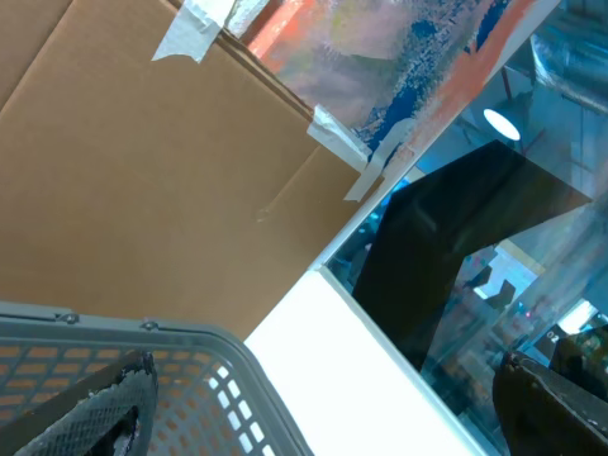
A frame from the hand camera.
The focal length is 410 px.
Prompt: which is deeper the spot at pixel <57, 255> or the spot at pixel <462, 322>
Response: the spot at pixel <462, 322>

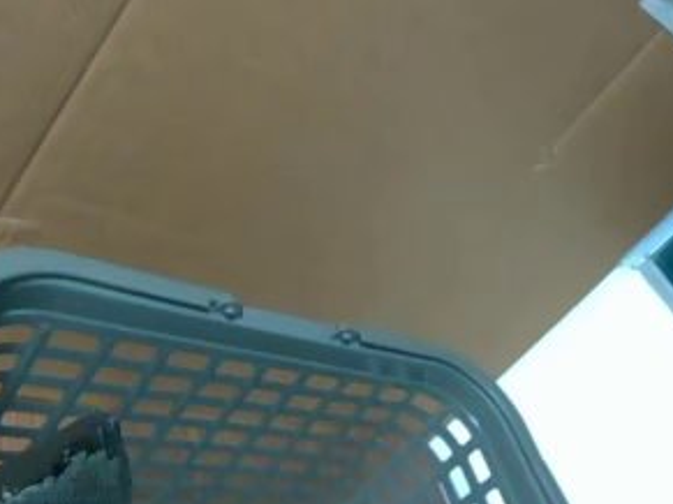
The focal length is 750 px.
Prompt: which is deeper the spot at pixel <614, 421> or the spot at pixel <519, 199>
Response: the spot at pixel <614, 421>

